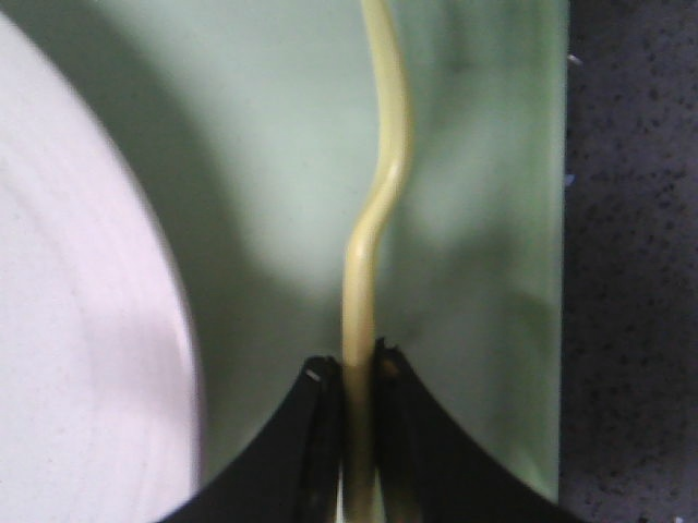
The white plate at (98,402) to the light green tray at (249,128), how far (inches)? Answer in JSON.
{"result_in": 3.1}

